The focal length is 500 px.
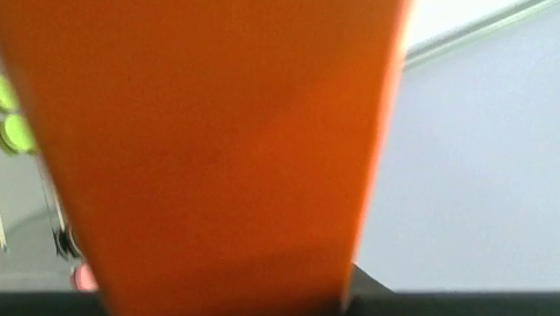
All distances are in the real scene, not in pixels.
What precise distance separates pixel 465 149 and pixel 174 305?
0.97 m

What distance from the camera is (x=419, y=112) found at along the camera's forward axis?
97.5 centimetres

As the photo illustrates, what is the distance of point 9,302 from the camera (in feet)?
0.11

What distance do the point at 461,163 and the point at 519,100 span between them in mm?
164

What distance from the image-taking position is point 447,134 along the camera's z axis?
0.95m

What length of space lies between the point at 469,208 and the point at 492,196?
0.05 m

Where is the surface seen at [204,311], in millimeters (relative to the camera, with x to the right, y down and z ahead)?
(-6, 11, 37)

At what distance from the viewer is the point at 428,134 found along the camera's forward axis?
0.96 m

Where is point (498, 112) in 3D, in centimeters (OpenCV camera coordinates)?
(41.1, -8.7, 94.0)

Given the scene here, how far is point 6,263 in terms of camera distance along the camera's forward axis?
1.612ft

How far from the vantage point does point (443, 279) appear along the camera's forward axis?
2.896ft

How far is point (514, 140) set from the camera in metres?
0.92

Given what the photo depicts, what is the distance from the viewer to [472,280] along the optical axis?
87.1 cm

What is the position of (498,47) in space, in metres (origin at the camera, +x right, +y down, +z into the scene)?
(0.430, -0.218, 0.976)

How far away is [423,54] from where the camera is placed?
1.00m
